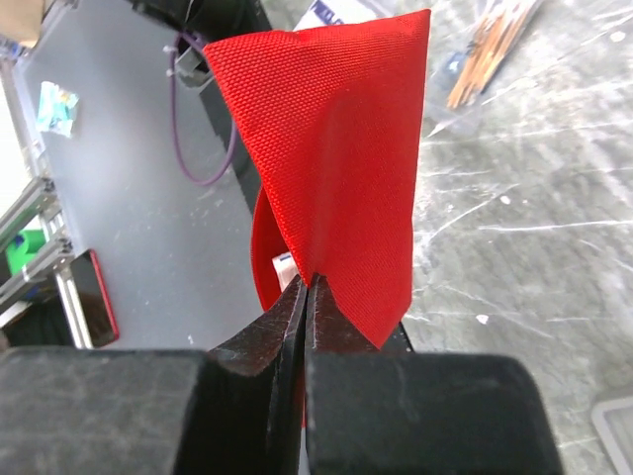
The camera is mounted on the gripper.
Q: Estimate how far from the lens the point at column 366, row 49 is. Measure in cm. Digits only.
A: 13.8
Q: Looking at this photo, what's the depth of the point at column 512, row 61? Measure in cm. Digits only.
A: 32.5
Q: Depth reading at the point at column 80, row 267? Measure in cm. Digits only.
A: 64.8
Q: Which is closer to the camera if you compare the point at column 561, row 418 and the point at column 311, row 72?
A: point at column 311, row 72
